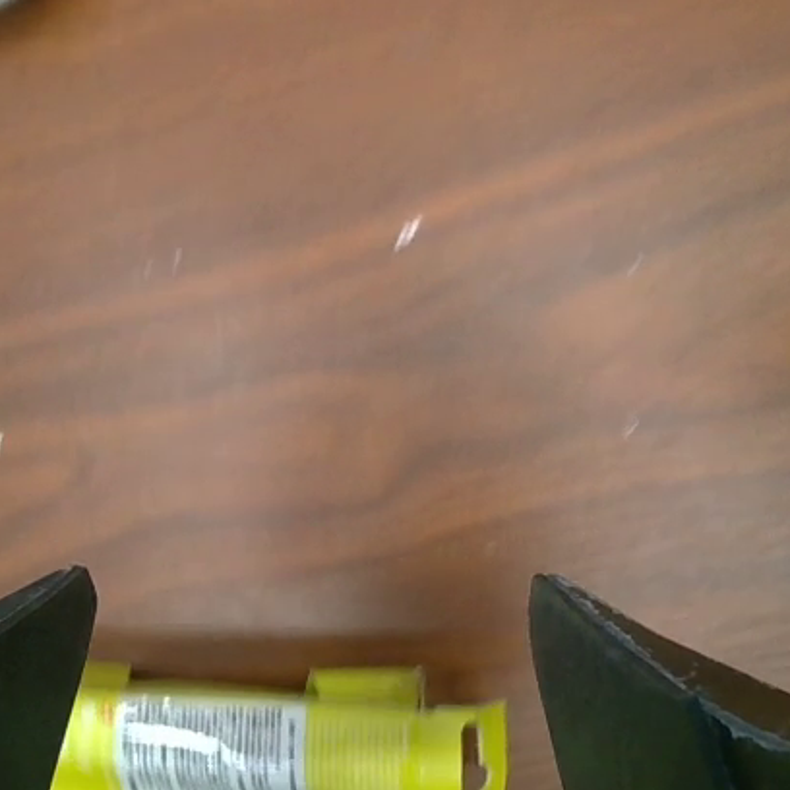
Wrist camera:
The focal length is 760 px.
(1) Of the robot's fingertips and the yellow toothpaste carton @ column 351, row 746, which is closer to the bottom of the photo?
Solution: the yellow toothpaste carton @ column 351, row 746
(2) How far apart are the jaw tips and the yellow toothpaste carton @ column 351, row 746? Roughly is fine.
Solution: roughly 3 in
